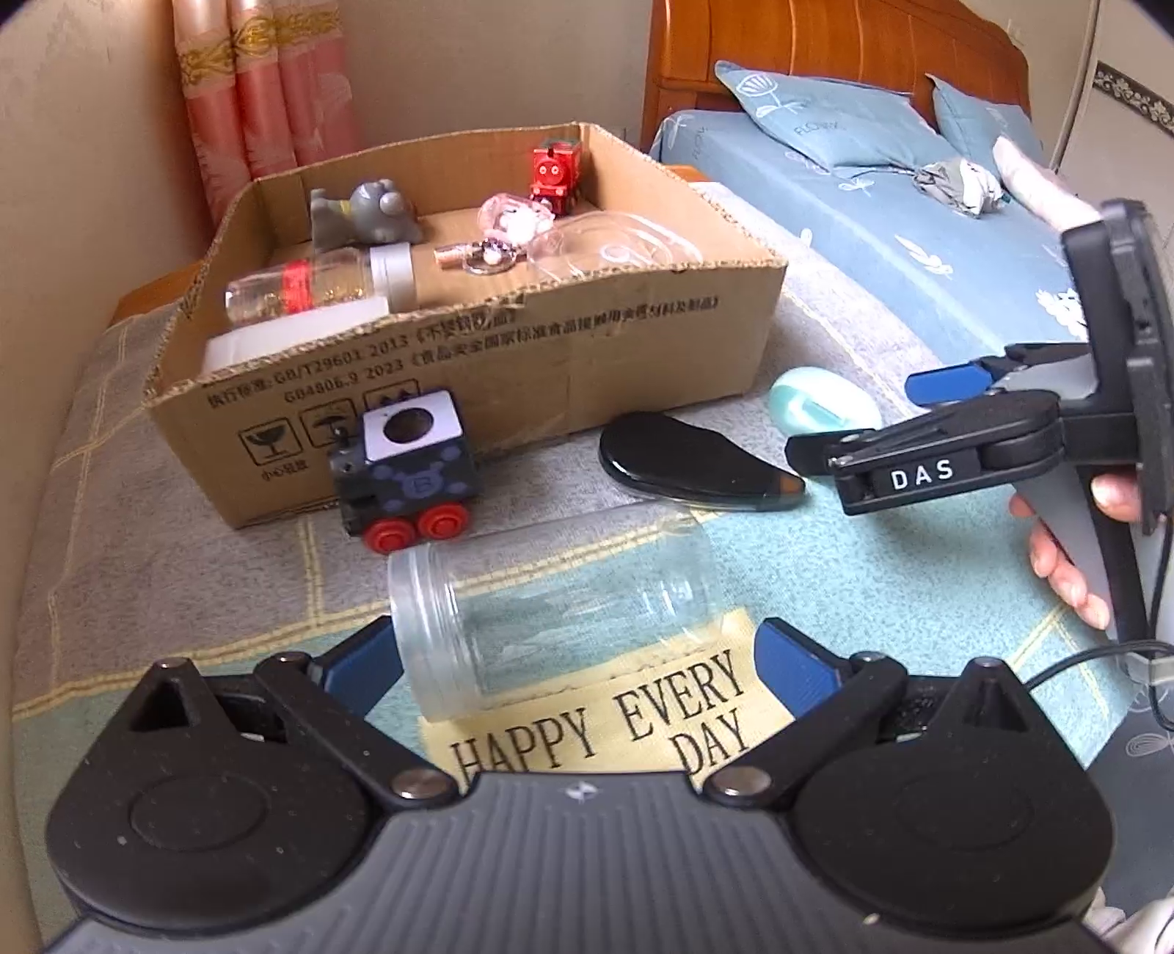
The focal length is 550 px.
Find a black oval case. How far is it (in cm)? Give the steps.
Pixel: (690, 467)
Endpoints: (600, 437), (801, 503)
Span in the image = sqrt((801 - 600)^2 + (503 - 437)^2) = 212 px
True span: about 9.2 cm
Depth = focal length * true span / span in the image = 550 * 9.2 / 212 = 23.9 cm
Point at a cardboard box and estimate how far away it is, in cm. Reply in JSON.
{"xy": [513, 367], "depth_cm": 19.5}
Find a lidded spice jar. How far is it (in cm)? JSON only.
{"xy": [323, 284], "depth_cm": 21.5}
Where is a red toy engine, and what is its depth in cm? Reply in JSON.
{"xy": [553, 167], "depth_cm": 32.1}
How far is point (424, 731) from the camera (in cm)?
16.2
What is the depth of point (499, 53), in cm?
97.2
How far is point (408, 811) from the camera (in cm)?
5.5
